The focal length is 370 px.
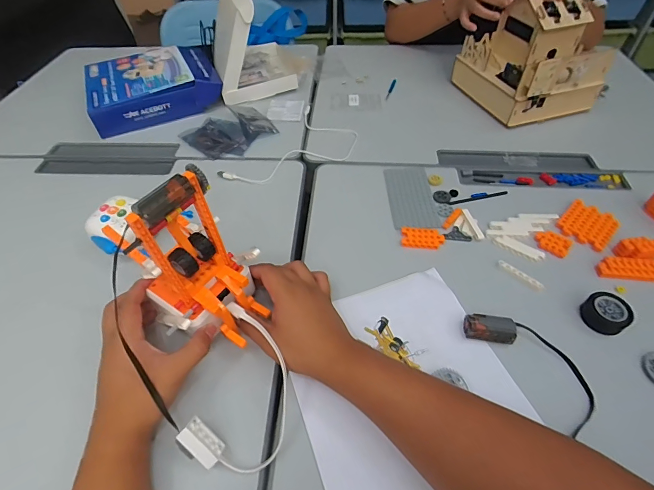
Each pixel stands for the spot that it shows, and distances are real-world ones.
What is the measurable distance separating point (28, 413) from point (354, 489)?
0.608 meters

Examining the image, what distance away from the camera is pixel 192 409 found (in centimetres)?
37.7

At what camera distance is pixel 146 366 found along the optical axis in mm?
332

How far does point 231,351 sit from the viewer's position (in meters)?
0.412

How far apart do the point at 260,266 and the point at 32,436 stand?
1.816 feet

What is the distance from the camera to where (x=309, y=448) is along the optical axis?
35.3 cm

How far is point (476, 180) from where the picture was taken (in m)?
0.589

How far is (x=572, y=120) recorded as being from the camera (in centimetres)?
73.1

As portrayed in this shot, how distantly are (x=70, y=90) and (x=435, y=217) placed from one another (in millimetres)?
918

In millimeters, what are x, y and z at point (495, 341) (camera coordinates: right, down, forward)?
(180, 102, 411)

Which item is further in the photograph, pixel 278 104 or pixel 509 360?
pixel 278 104

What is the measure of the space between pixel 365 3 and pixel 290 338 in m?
1.783

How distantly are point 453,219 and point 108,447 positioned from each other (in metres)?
0.460

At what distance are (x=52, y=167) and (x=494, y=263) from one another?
2.375ft

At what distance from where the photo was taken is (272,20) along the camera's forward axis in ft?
3.476

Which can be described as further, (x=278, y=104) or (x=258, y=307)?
(x=278, y=104)

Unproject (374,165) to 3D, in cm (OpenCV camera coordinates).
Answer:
(7.7, -12.9, 60.5)

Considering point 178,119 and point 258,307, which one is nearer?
point 258,307

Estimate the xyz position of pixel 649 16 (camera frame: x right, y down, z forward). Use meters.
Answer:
(1.449, -1.031, 1.699)

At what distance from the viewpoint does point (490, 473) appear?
28.5cm

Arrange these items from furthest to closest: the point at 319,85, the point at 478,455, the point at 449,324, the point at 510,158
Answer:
the point at 319,85, the point at 510,158, the point at 449,324, the point at 478,455

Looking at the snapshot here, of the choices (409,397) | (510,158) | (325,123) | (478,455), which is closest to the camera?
(478,455)

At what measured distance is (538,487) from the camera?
0.268 metres
